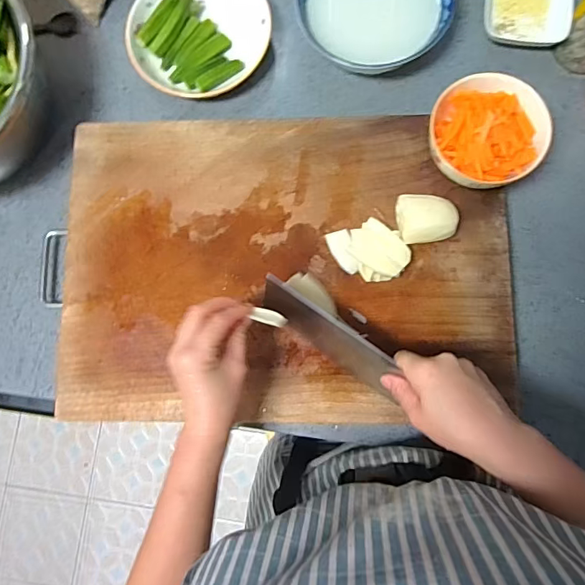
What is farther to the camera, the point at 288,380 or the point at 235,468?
the point at 235,468

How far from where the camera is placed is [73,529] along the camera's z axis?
1.235m

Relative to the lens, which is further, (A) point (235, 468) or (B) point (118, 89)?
(A) point (235, 468)

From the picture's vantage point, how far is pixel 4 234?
558mm

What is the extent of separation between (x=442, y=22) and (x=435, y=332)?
35.3cm

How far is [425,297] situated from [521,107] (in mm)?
215

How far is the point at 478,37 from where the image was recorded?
0.565 m

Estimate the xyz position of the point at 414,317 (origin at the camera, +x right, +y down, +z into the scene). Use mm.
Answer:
(132, 27, 493)

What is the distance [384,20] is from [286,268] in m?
0.316

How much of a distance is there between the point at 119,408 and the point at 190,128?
1.081 ft

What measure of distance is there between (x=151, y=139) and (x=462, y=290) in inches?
15.56

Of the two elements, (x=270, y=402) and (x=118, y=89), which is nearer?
(x=270, y=402)

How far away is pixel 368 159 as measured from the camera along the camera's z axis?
522mm

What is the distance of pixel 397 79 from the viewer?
56.2 centimetres

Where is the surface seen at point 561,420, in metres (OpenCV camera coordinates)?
(0.296, 0.140, 0.500)

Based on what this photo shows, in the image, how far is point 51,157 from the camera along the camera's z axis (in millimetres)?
576

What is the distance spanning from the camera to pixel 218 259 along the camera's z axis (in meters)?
0.515

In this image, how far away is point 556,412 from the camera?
50.2cm

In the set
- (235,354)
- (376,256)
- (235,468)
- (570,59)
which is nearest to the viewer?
(235,354)

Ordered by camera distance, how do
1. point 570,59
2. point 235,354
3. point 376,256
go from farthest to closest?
point 570,59
point 376,256
point 235,354

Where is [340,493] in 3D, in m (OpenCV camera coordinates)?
(0.039, 0.160, 0.364)

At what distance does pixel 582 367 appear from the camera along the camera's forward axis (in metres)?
0.505

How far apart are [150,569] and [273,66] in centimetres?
55.5
